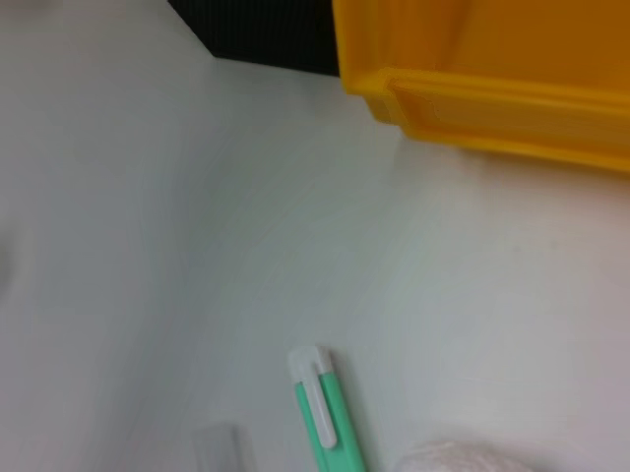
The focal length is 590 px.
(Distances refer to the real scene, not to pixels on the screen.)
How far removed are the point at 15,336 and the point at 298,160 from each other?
0.155 m

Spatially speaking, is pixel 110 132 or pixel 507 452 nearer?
pixel 507 452

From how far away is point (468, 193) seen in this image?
0.228 meters

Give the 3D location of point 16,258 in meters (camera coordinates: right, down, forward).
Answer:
(-0.148, 0.010, 0.291)

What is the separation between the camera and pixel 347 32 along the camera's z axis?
175 mm

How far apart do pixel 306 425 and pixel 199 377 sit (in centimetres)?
5.4

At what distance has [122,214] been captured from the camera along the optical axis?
27.9 cm

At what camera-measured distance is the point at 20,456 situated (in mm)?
258

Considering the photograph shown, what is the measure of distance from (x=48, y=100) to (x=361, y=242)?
7.60 inches

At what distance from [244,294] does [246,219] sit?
0.033 m

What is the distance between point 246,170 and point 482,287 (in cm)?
11.4

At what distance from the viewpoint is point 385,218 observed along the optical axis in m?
0.236

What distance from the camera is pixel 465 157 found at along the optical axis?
0.233 metres

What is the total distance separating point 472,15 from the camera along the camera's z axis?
0.241m

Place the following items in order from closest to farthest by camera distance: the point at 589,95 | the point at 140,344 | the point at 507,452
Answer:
the point at 589,95 → the point at 507,452 → the point at 140,344

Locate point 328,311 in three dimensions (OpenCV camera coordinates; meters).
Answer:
(0.003, 0.029, 0.232)

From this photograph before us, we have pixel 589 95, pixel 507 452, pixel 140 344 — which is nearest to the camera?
pixel 589 95

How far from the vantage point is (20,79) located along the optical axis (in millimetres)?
329

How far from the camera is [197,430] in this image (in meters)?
0.235

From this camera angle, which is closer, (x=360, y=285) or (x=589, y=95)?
(x=589, y=95)

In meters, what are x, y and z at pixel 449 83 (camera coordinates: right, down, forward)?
(0.037, -0.044, 0.171)

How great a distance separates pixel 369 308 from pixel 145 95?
15.9 cm

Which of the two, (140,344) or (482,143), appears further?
(140,344)
